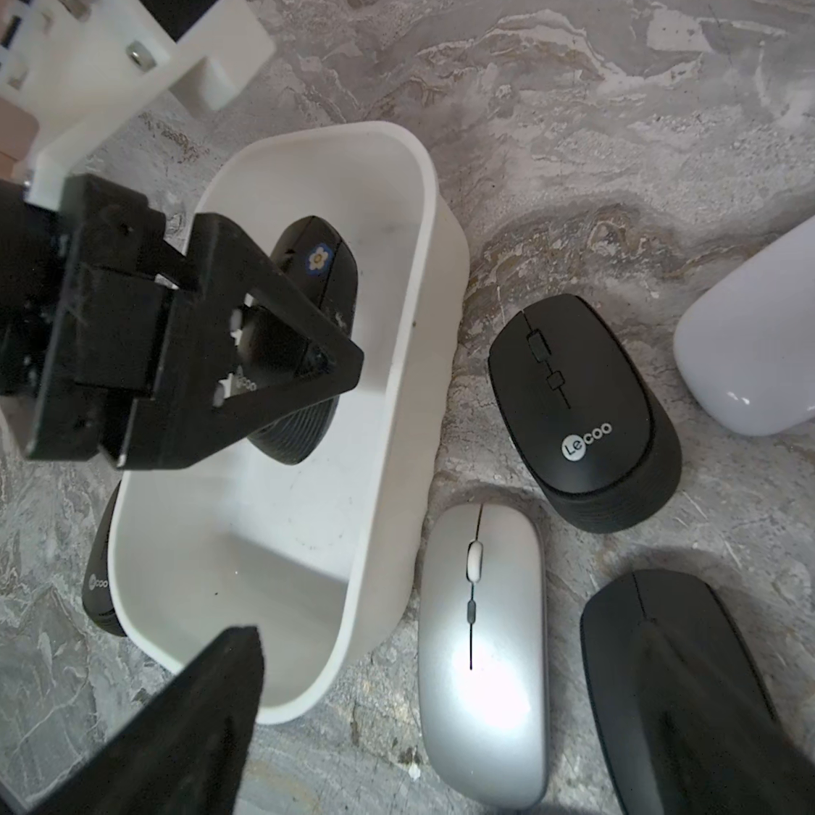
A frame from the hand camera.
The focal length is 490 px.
Prompt: real length of the black mouse @ (587, 421)? Give it in millimeters. Just the number.
Response: 98

Prompt: What gripper opening do I need for the black mouse @ (587, 421)? Give it in millimeters. Just the number.
Response: 56

Prompt: Camera distance of the black mouse @ (587, 421)? Give it in millimeters. Just the number.
Response: 190

